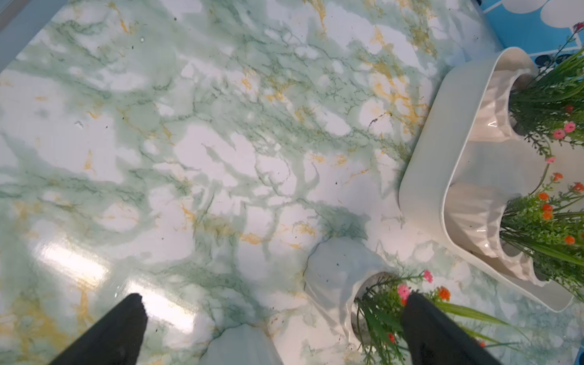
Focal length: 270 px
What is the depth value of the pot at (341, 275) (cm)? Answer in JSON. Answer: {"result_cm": 29}
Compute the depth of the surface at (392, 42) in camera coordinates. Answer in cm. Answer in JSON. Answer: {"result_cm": 36}
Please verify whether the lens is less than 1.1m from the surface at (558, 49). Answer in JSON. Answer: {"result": true}
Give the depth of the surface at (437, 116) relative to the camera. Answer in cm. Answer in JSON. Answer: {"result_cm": 38}
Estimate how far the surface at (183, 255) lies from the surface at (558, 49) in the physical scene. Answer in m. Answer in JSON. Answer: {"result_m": 0.63}
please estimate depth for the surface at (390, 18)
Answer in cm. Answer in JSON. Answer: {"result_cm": 35}
